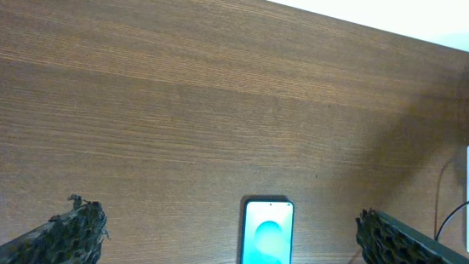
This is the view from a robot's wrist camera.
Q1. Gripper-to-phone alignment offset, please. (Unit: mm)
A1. Right: 44 mm; down: 231 mm

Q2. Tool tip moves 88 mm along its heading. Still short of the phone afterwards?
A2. Yes

